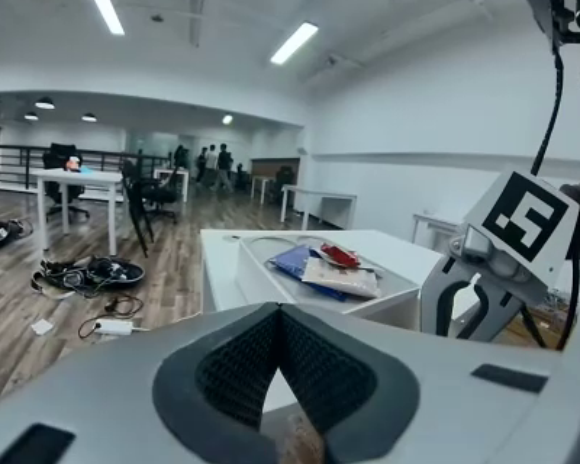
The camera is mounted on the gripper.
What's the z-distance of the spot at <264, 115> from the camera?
4.1 metres.

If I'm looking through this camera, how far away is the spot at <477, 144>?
1.8 metres.

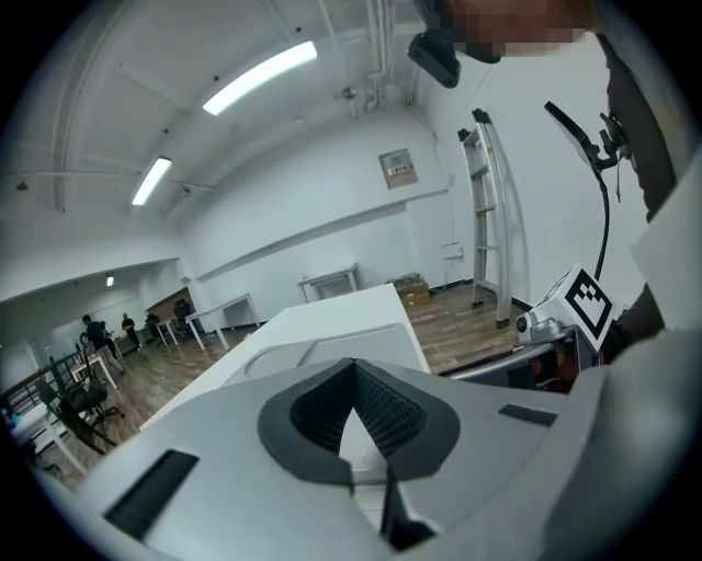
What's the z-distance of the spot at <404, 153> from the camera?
2.1 metres.

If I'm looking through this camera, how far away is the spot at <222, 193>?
2.5 metres.

